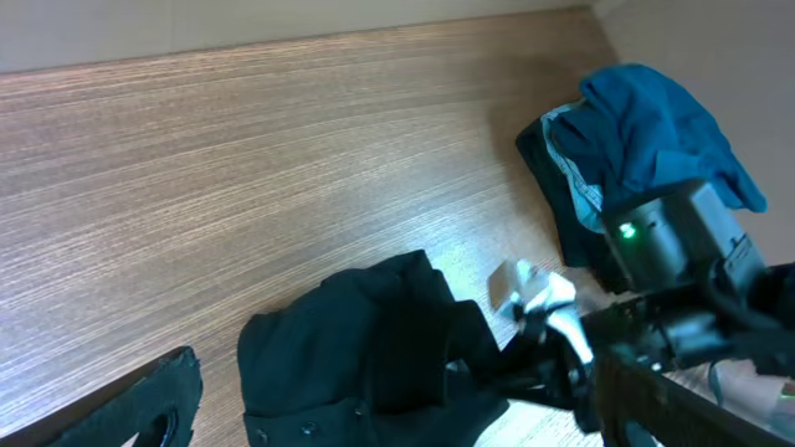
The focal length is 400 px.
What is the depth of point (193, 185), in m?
0.356
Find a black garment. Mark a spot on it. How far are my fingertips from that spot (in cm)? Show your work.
Where the fingertips would meet: at (393, 366), depth ≈ 9.5 cm
Black garment: at (352, 384), depth ≈ 34.2 cm
Forward = object depth - fingertip depth = 34.2 - 9.5 = 24.7 cm
Right of the fingertips ≈ -3.8 cm
Down from the fingertips ≈ 10.2 cm
Straight-line distance = √(forward² + right² + down²) = √(24.7² + (-3.8)² + 10.2²) = 27.0 cm
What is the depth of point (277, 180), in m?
0.392
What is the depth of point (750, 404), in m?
0.657
